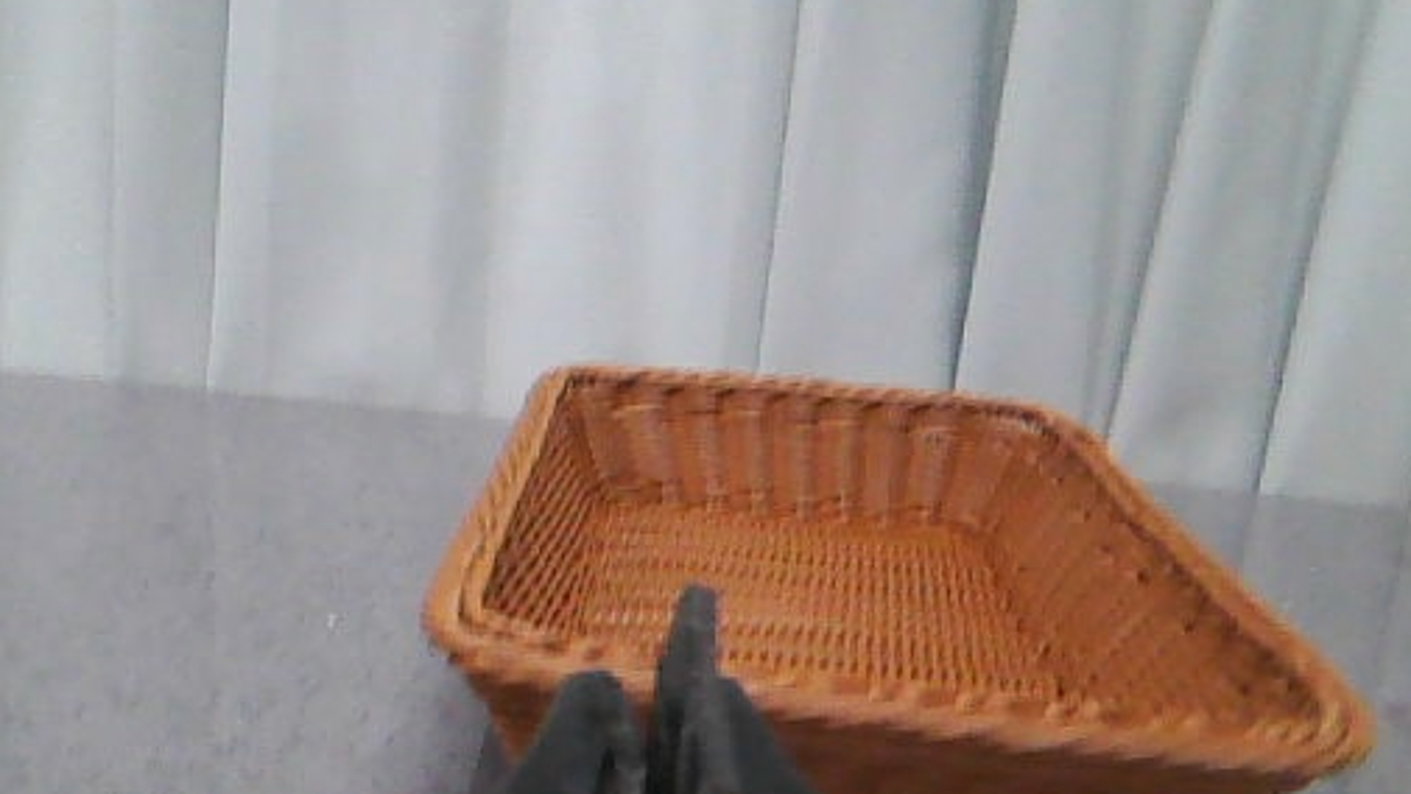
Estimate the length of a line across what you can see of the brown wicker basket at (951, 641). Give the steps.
Actual size ≈ 26.1 cm
Edges: (484, 490), (1354, 760)
Size in the image = sqrt((1354 - 484)^2 + (760 - 490)^2) = 911 px
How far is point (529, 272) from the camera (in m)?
0.789
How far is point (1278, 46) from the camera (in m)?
0.756
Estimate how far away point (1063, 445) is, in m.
0.592
